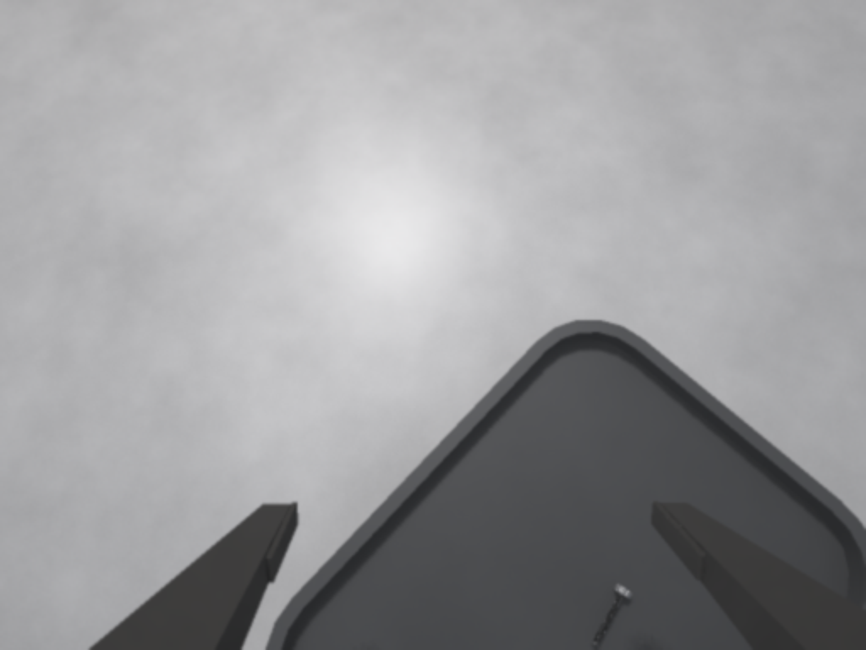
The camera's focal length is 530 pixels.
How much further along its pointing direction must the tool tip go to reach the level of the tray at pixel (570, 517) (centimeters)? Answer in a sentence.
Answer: Ignoring sideways offset, the tray is ahead of the fingertips along the approach axis by 7.6 cm.
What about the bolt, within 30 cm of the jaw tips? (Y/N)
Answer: Y
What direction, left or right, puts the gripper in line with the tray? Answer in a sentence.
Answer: The tray is positioned to the gripper's right.
